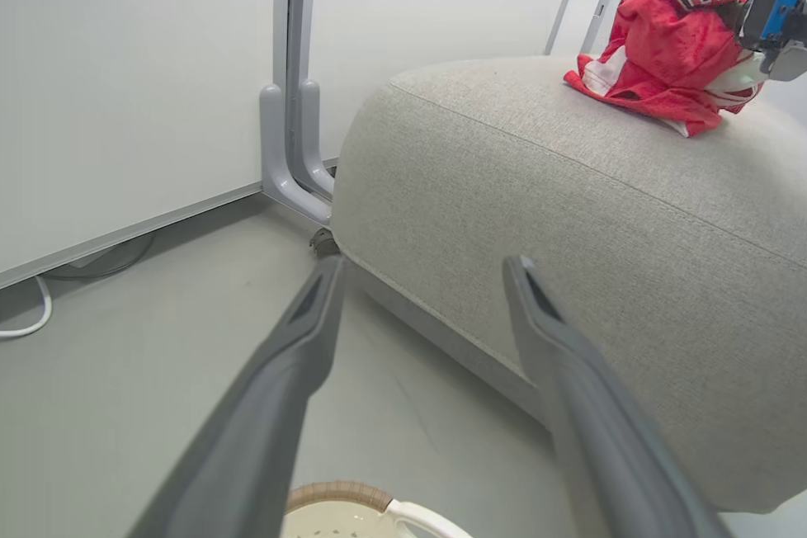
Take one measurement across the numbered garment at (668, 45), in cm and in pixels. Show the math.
Actual size ≈ 16.0 cm
Edges: (617, 7), (746, 102)
Apparent size = √((746 − 617)² + (102 − 7)²) = 160 px
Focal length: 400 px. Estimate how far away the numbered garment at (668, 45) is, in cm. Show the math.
Depth = focal length × actual size / apparent size = 400 × 16.0 / 160 = 40.0 cm
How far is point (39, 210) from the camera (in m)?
0.426
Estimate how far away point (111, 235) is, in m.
0.508
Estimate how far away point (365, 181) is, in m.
0.454
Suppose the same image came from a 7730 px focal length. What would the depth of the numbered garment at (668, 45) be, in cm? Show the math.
Depth = focal length × actual size / apparent size = 7730 × 16.0 / 160 = 773.0 cm
